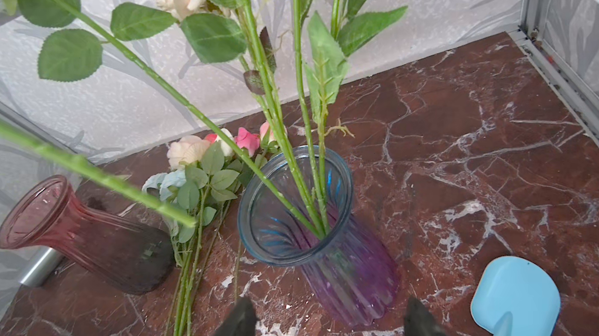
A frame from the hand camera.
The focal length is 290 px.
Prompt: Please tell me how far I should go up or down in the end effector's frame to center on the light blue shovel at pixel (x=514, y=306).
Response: 7.8 in down

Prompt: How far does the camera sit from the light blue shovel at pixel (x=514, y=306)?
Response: 12.3 in

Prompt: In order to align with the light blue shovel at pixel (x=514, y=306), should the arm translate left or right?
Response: Right

